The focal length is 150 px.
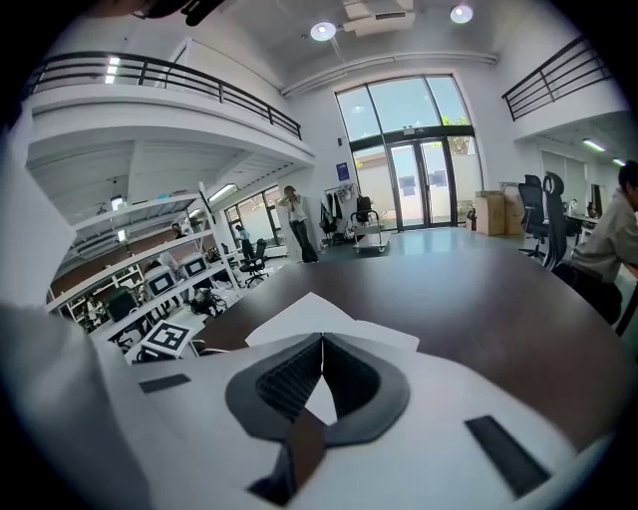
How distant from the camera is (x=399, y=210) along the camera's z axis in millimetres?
3861

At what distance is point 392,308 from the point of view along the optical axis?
38.1 centimetres

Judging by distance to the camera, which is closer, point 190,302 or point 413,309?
point 413,309

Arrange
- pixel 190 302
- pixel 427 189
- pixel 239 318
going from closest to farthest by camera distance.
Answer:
pixel 239 318 < pixel 190 302 < pixel 427 189

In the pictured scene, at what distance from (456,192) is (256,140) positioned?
4.845 m

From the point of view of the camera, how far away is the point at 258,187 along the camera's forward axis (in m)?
4.695

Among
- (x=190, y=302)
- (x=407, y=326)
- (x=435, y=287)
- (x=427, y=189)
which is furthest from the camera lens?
(x=427, y=189)

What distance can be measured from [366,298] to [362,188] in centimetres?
423.6

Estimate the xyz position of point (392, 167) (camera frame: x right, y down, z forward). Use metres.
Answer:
(1.891, -2.469, 3.492)

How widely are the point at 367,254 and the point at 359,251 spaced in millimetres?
307

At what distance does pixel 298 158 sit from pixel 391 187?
8.383 ft

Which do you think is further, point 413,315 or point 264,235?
point 264,235

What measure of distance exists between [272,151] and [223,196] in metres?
3.712

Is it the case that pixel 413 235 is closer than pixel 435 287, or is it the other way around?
pixel 435 287

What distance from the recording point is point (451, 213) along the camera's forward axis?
335.1cm

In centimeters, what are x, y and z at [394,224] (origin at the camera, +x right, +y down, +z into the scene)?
(207.8, -99.2, 404.9)

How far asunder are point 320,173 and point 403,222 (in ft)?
9.032

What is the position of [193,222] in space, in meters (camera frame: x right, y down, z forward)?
(-1.411, -0.399, 1.332)

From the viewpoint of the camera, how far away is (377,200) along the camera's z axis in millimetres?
3968

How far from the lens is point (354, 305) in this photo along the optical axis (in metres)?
0.437

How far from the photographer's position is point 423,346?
0.823ft

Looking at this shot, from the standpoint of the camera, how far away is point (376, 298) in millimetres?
439

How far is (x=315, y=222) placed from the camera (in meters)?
4.475
